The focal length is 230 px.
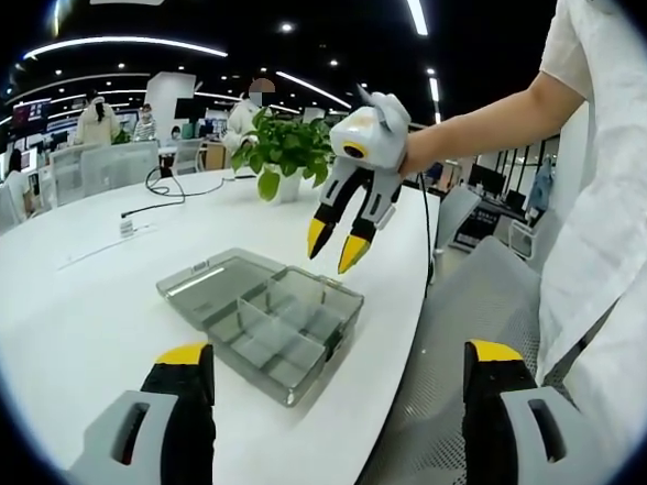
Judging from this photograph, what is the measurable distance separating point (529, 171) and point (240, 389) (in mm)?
5801

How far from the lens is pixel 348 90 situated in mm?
4676

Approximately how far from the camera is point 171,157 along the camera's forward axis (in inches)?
89.62

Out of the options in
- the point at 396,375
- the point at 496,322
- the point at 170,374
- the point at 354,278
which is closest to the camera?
the point at 170,374

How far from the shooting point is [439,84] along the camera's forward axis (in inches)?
135.80

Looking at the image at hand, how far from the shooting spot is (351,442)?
0.489ft

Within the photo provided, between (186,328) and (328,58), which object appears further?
(328,58)

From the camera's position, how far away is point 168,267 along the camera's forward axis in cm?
33.9

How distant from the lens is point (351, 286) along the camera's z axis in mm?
387

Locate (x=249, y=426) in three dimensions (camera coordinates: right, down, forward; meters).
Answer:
(-0.069, 0.163, 0.151)

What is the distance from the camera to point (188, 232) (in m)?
0.47

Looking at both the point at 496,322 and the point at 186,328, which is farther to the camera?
the point at 186,328

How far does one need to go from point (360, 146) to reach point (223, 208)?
1.804 ft

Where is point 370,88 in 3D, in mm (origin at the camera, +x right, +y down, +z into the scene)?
(1027, -3565, 4425)

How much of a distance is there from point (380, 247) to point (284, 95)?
5922mm

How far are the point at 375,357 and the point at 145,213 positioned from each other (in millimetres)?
678

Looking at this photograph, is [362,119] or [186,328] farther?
[186,328]

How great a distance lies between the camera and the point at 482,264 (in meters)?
0.28

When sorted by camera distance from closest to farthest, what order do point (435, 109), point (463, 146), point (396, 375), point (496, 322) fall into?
point (496, 322)
point (396, 375)
point (463, 146)
point (435, 109)

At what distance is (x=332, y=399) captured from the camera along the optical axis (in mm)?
193

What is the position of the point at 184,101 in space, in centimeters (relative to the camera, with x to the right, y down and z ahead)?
(-225.5, -223.2, 269.7)

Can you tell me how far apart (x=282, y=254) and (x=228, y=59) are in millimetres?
5524

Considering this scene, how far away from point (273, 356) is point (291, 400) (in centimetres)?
6.6
